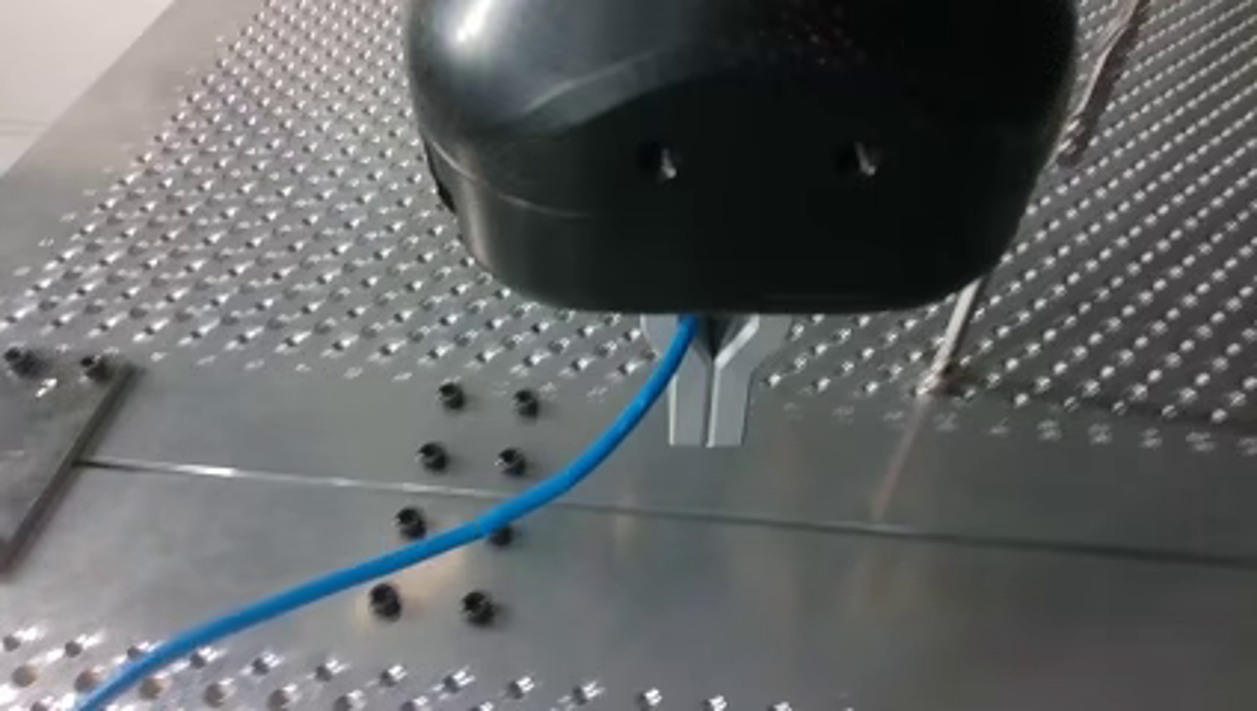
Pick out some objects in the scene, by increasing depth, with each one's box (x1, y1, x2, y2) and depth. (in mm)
- black screw: [368, 584, 403, 619]; 293 mm
- black screw: [462, 590, 498, 625]; 297 mm
- metal plate: [0, 471, 1257, 711]; 298 mm
- black screw: [394, 507, 427, 539]; 318 mm
- black screw: [498, 447, 528, 477]; 332 mm
- black screw: [418, 441, 448, 471]; 332 mm
- metal plate: [0, 347, 127, 569]; 344 mm
- black screw: [3, 347, 36, 376]; 351 mm
- black screw: [80, 356, 110, 382]; 351 mm
- black screw: [513, 388, 540, 418]; 357 mm
- thin metal rod: [922, 276, 990, 394]; 367 mm

